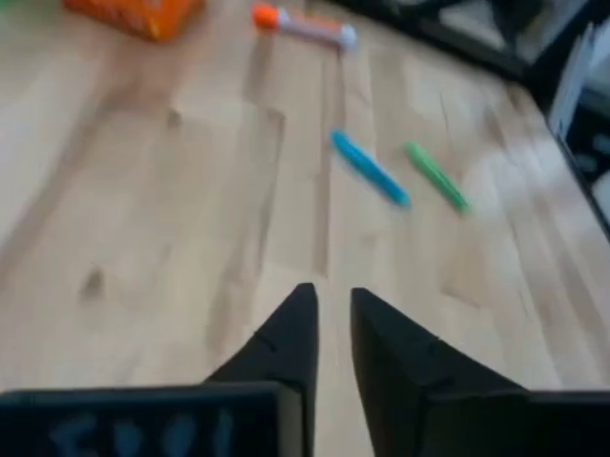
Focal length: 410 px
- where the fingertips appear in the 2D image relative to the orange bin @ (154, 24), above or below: below
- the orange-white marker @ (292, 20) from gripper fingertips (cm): 41
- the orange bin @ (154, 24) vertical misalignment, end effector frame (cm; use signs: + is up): 10
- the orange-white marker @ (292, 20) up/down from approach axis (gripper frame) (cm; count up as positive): 12
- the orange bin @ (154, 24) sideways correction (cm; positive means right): -13
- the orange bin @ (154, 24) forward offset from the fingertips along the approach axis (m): 0.27
